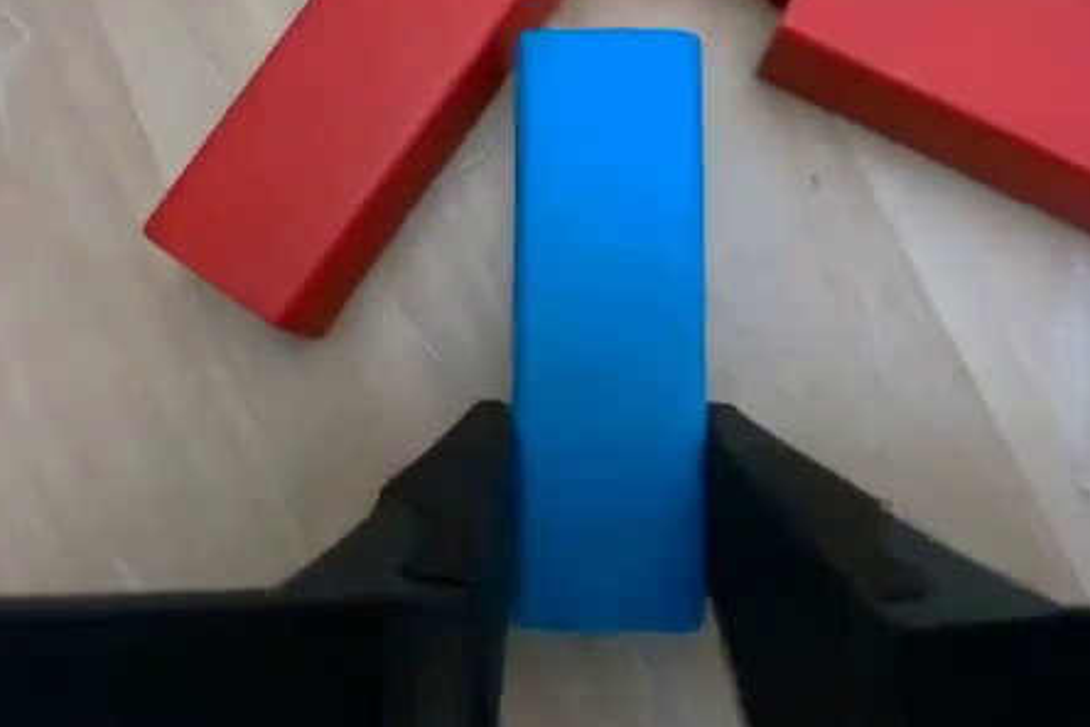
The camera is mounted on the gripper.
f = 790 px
Question: What's the depth of the red block near (352,116) in this frame? In inches, please. Digits only.
Answer: 3.8

Question: What's the minimum gripper opening that fits around the blue block near (607,264)? In inches, please. Digits only.
Answer: 0.9

Question: Please tell me how long the blue block near (607,264) is. In inches, please. Digits only.
Answer: 2.8

